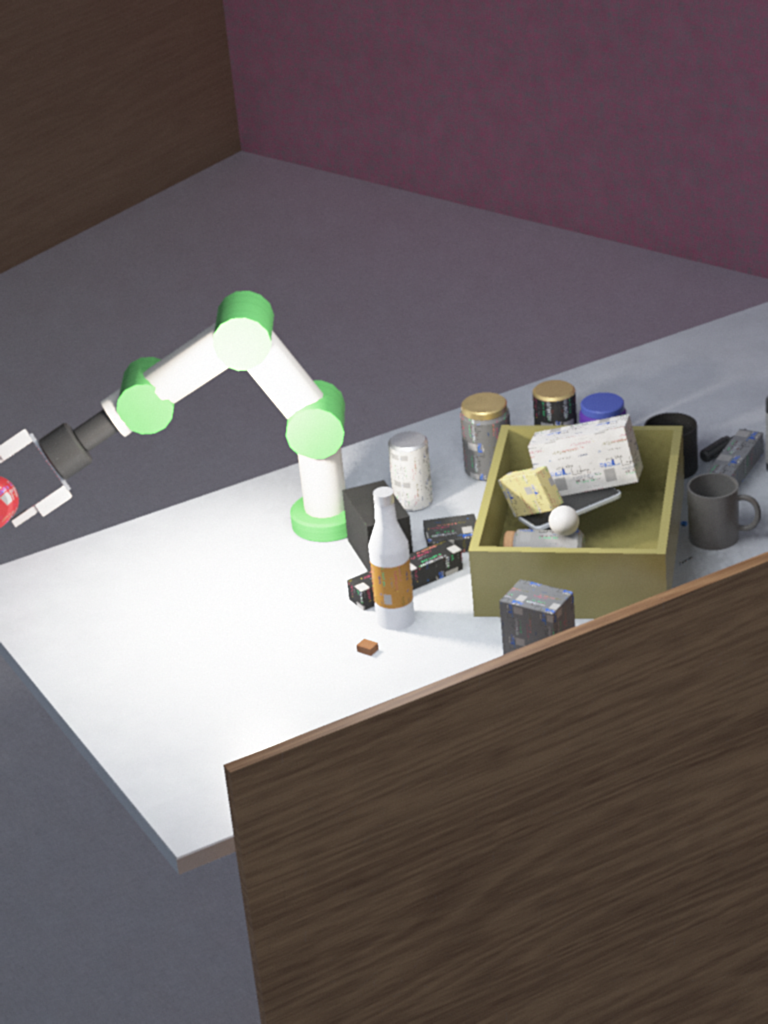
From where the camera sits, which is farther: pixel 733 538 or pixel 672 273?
pixel 672 273

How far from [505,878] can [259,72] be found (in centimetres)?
498.0

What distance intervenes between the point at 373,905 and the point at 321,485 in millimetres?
999

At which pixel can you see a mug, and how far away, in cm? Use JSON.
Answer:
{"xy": [716, 511], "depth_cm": 388.5}

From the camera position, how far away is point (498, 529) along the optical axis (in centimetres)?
397.6

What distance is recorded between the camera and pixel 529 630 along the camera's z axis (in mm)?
3557

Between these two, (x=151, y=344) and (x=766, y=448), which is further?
(x=151, y=344)

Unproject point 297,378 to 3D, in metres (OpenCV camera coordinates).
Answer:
(-0.139, -0.214, 3.932)

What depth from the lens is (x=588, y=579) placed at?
3745 mm

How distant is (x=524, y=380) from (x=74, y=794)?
1979mm

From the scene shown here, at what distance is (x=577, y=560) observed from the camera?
373.1 cm

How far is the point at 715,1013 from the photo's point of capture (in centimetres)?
362.8

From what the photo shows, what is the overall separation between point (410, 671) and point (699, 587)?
605mm

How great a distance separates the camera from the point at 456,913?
10.741ft

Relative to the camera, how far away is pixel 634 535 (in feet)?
13.048

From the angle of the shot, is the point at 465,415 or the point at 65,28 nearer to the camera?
the point at 465,415

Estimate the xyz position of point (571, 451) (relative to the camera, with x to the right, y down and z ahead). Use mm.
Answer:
(302, -97, 3955)

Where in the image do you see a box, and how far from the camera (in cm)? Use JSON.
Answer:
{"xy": [588, 455], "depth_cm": 395.1}

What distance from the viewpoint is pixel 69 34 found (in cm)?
735.0
